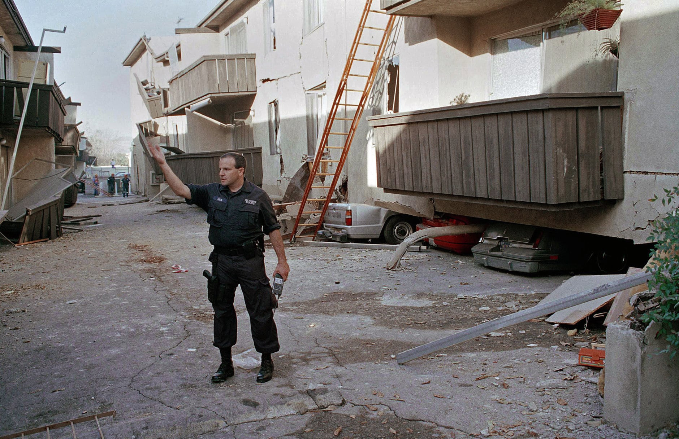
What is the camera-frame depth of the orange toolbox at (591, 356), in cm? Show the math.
Opposite edges: (578, 357), (605, 357)
True span across the view ≈ 20.6 cm
Span in the image = 605 − 578 = 27 px
Focal length ≈ 570 px
Distance from the camera = focal length × true span ÷ span in the image = 570 × 20.6 ÷ 27 = 434.9 cm
